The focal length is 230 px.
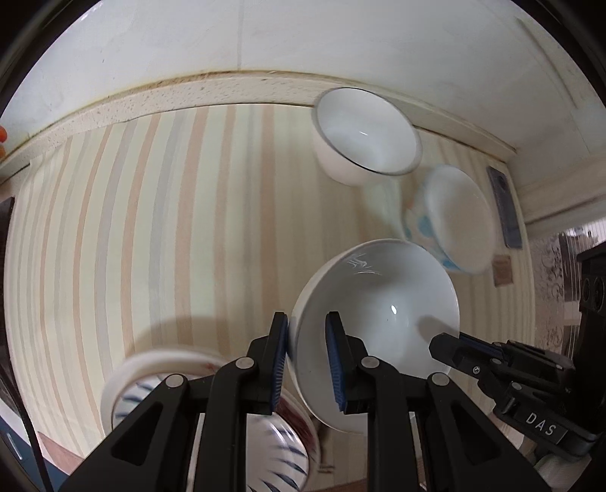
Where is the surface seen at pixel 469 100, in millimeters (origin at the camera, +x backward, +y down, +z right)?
(-218, -233, 245)

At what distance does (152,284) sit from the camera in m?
0.184

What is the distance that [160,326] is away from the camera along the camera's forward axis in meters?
0.180

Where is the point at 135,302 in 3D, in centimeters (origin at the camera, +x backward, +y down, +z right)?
(-17.7, 4.3, -16.2)

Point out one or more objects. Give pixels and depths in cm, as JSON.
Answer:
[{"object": "raised speckled ledge", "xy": [189, 94], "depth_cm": 20.1}, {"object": "striped mat", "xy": [151, 226], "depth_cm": 19.2}, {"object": "small brown card", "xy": [502, 271], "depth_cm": 27.9}]

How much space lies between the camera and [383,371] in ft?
0.233

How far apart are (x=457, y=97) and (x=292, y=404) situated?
419 millimetres

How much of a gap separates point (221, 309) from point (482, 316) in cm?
34.0

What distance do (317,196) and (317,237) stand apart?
0.043 metres

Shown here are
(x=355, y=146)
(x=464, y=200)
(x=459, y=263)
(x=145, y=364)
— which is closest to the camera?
(x=145, y=364)

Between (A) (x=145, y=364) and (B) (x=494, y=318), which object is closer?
(A) (x=145, y=364)

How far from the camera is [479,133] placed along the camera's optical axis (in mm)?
276

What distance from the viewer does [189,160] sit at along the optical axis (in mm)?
210

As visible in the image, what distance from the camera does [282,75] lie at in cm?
20.4

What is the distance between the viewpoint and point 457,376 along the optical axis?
23.2 centimetres

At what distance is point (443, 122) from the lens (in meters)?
0.268

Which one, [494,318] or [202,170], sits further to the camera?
[494,318]
